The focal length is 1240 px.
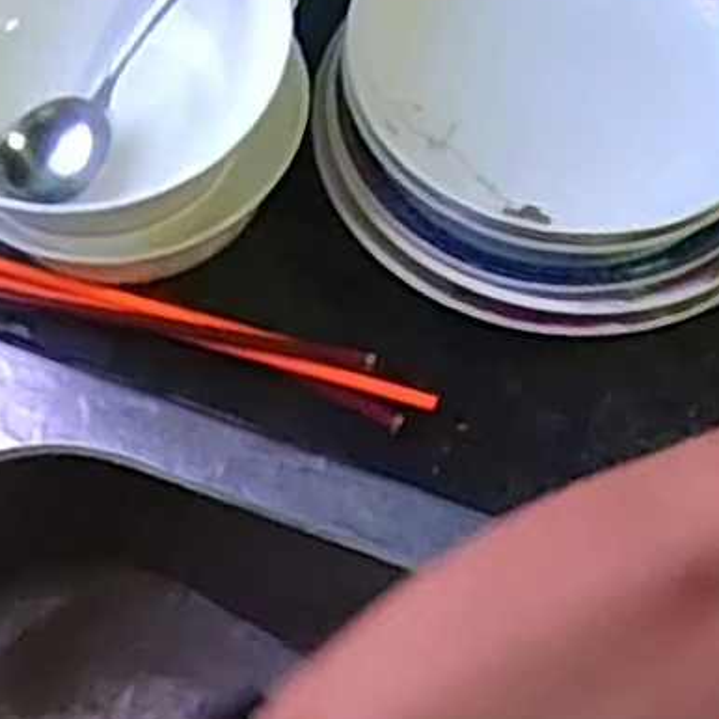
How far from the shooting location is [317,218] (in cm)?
55.6

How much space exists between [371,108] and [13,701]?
33.9 cm

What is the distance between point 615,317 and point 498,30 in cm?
13.7

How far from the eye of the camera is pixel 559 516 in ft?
1.089

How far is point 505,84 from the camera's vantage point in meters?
0.530

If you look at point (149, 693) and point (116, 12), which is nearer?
point (116, 12)

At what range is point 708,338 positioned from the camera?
537mm

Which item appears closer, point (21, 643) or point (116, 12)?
point (116, 12)

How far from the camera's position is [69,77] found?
0.515 metres

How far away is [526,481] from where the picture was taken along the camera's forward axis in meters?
0.502

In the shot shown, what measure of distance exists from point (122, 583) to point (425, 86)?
28.4cm

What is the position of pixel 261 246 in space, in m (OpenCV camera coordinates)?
(-0.045, -0.051, 0.569)

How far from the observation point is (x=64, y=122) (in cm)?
47.9

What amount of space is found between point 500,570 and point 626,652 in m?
0.038

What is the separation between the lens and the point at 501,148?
0.517m

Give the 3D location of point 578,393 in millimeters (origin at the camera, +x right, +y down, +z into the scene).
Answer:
(91, 15, 523)

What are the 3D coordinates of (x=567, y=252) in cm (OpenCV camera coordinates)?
(8.1, -4.1, 49.4)

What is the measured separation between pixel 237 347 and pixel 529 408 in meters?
0.124

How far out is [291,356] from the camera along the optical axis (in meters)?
0.514

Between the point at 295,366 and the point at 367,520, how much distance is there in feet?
0.236

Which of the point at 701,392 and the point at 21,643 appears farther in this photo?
the point at 21,643
